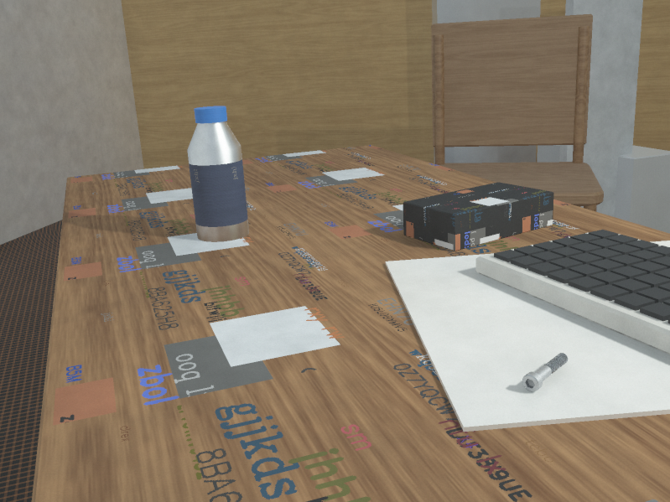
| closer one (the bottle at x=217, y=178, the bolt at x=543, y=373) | the bolt |
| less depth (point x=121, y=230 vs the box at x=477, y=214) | the box at x=477, y=214 |
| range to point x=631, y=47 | 96.5 inches |
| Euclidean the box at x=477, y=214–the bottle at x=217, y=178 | 9.5 inches |
